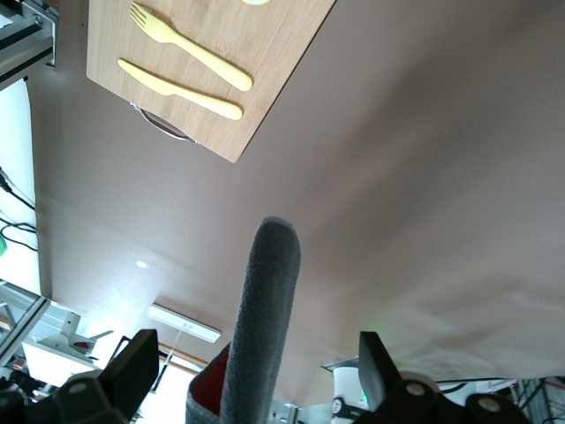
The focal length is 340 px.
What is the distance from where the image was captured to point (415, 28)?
13.56 inches

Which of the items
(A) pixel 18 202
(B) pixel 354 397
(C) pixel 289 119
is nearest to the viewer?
(C) pixel 289 119

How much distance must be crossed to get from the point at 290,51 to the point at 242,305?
301 mm

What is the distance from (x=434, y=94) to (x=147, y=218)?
1.930 ft

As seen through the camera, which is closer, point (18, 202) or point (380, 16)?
point (380, 16)

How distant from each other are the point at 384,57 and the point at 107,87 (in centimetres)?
38.2

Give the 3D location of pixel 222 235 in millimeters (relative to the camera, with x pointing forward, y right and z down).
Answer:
(699, -128, 45)

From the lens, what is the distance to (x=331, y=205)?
1.832ft

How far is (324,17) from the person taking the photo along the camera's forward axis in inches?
13.77

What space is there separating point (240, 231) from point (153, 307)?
592 mm

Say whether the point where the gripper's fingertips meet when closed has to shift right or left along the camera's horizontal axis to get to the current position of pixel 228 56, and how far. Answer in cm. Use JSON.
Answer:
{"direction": "left", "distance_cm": 5.6}

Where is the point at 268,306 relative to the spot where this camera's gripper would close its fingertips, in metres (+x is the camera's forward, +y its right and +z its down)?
(0.030, 0.002, -0.007)

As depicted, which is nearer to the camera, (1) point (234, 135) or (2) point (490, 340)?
(1) point (234, 135)

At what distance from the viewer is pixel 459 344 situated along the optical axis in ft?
2.596

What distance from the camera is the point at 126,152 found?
0.587 meters

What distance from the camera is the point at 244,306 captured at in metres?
0.197

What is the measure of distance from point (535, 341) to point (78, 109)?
97.0 centimetres

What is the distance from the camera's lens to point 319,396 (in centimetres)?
137.0

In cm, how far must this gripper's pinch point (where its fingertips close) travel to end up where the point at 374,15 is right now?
33.4

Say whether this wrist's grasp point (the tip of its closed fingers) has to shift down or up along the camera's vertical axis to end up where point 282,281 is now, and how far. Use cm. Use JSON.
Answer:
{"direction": "up", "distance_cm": 2.0}

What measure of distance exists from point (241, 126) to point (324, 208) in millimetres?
190

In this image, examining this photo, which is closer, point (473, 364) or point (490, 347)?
point (490, 347)

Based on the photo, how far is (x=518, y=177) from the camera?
0.437 metres

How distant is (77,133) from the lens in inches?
22.93

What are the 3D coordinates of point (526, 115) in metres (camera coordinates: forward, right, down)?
(0.379, 0.271, -0.110)

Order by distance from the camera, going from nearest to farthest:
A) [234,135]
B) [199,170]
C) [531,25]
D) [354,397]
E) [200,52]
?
[531,25] < [200,52] < [234,135] < [199,170] < [354,397]

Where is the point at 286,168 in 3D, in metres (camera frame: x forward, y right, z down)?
(0.524, 0.003, -0.069)
